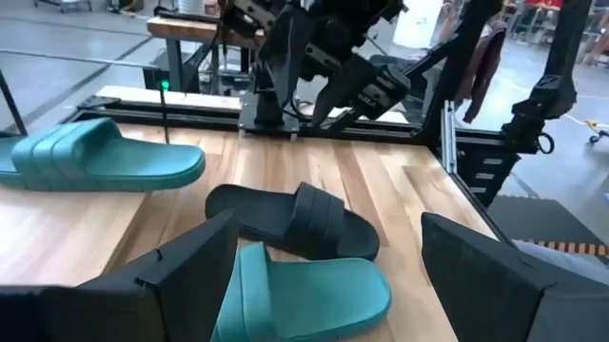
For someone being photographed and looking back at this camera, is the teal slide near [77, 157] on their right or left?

right

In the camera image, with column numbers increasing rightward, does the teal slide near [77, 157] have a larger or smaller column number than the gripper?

smaller

